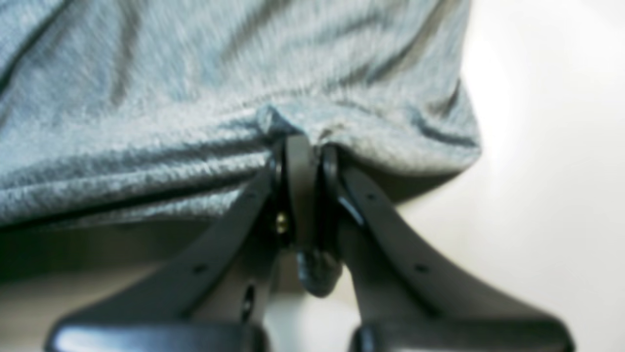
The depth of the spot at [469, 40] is 189mm.
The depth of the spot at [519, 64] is 183mm.
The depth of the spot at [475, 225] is 165mm.
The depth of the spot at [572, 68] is 180mm.
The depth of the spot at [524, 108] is 177mm.
